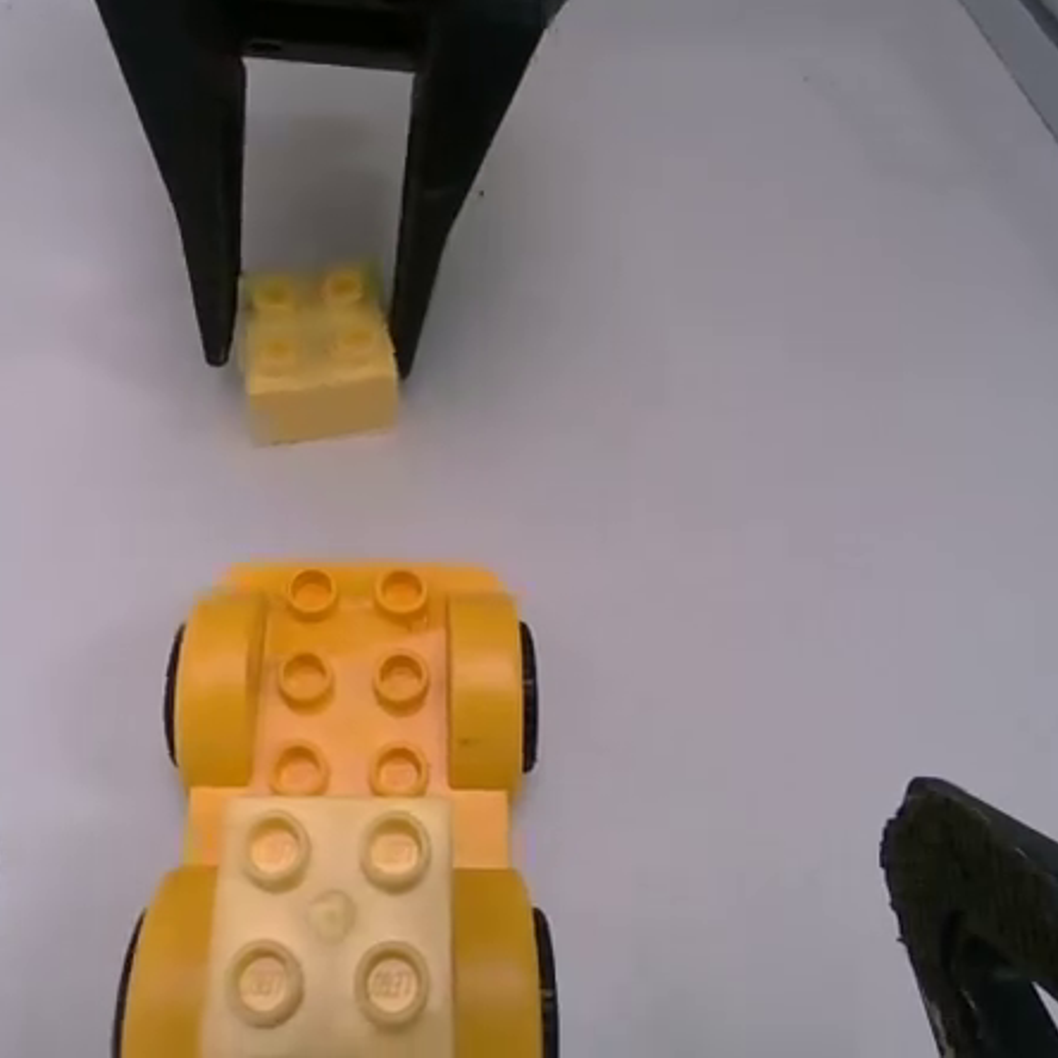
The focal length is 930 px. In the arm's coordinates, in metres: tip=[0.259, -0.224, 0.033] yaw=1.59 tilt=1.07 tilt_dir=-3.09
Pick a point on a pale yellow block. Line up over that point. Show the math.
Pale yellow block: at (327, 942)
Going straight down, the gripper lands at: (441, 903)
Gap right in the image ≈ -0.014 m
Gap up in the image ≈ -0.005 m
Image right, in the arm's axes = (cos(yaw), sin(yaw)) = (cos(1.59), sin(1.59)) = (-0.019, 1.000)
Image up, in the arm's axes = (-sin(yaw), cos(yaw)) = (-1.000, -0.019)
Move = gap right * image right + gap up * image up = -0.014 * (-0.019, 1.000) + (-0.005) * (-1.000, -0.019) = (0.005, -0.014) m
Goal = tip + move = (0.259, -0.224) + (0.005, -0.014) = (0.264, -0.238) m
Length of the move = sqrt(0.005^2 + (-0.014)^2) = 0.015 m
Lined up already (within 0.02 m)? 0.015 < 0.02, so yes
